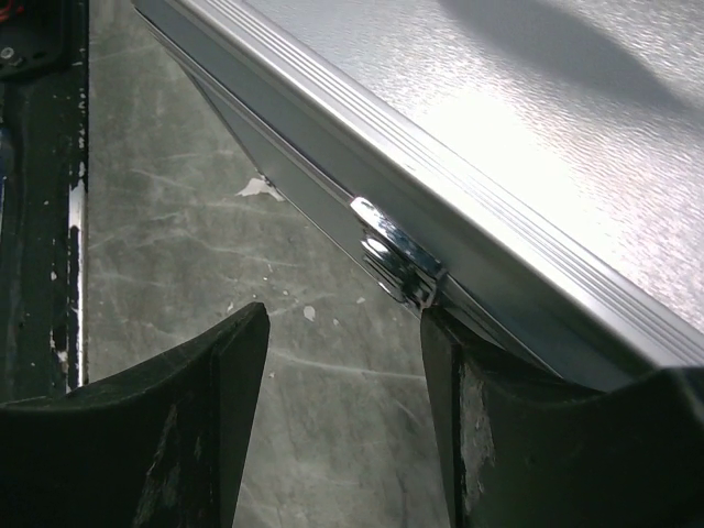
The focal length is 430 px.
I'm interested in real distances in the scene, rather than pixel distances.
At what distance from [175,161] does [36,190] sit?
0.100 meters

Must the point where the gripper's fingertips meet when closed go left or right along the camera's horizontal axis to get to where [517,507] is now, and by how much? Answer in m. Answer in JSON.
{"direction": "right", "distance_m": 0.029}

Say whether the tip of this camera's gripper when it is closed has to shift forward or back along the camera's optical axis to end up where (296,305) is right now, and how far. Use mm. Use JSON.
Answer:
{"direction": "forward", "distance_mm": 90}

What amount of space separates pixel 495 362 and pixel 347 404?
0.467 ft

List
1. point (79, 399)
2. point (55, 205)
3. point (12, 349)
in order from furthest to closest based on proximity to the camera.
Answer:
point (55, 205), point (12, 349), point (79, 399)

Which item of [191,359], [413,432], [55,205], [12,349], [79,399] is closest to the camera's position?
[79,399]

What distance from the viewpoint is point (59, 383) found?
24.6 cm

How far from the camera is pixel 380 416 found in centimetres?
21.6

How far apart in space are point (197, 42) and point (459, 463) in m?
0.148

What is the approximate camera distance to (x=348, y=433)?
21.5 centimetres

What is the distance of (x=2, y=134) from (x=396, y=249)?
329 mm

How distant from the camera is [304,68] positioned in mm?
110

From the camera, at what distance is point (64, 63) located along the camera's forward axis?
1.049ft

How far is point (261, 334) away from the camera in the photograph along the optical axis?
135 millimetres

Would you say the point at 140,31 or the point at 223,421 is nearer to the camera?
the point at 223,421

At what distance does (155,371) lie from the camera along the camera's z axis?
0.276ft

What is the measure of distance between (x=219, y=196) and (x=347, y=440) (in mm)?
162

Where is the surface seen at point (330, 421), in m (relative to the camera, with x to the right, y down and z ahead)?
(-0.015, 0.081, 0.218)

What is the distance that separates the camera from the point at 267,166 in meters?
0.235

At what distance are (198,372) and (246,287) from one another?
0.544 ft

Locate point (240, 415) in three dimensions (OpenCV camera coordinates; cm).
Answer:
(-3.1, 4.0, 11.1)

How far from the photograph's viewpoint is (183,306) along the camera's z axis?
0.249 meters

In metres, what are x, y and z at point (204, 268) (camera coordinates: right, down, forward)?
(-0.092, 0.005, 0.255)

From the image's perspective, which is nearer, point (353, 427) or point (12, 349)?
point (353, 427)

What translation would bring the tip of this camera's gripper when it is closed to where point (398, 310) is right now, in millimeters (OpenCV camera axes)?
(24, 10, 81)

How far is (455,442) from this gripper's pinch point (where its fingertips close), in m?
0.059

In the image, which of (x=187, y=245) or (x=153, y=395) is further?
(x=187, y=245)
